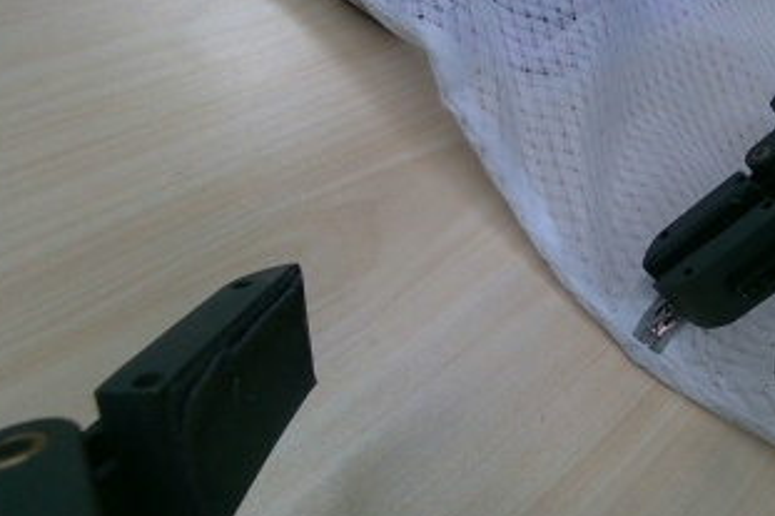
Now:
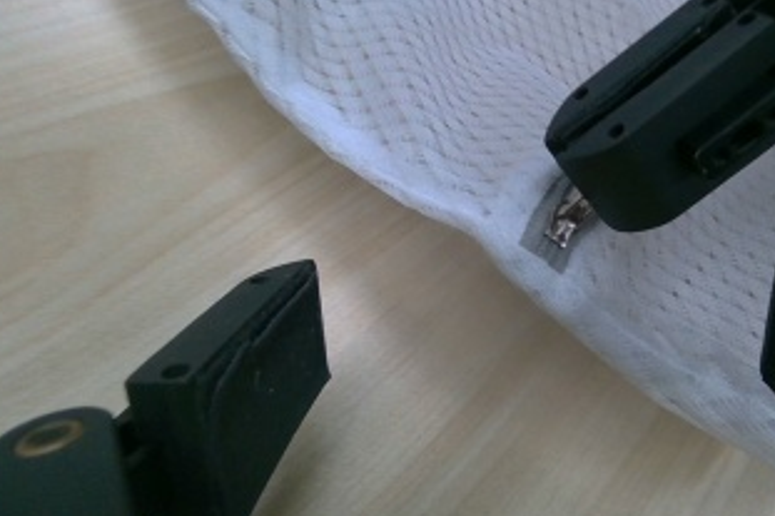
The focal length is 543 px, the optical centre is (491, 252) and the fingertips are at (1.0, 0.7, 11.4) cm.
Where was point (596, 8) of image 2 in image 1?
[726, 79]
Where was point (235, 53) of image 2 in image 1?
[469, 138]
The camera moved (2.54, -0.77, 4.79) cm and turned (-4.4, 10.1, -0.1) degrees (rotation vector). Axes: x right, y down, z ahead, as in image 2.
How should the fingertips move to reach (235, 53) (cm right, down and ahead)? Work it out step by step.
Match in image 1: (469, 138)
Lens distortion: small
With the camera's turn undone = (469, 138) rotated by (4.4, -10.1, 0.1) degrees = (370, 90)
Parallax in x = 370 - 235 = 135 px
Pixels from centre = 370 - 491 = -121 px
Depth = (focal length × move right - pixels from centre × move ahead) / parallax = (543 × 2.54 - (-121) × 4.79) / 135 = (1379.22 - (-579.59)) / 135 = 1958.81 / 135 = 14.5 cm
Right of the camera = (x - centre x) × depth / focal length = (235 - 491) × 14.5 / 543 = -6.8 cm
Down from the camera = (y - centre y) × depth / focal length = (53 - 252) × 14.5 / 543 = -5.3 cm
From the fingertips = (right, down, depth) - fingertips = (-6.8, -5.3, 14.5) - (1.0, 0.7, 11.4) = (-7.8, -6.0, 3.1) cm
Would the fingertips close on that exact spot? no
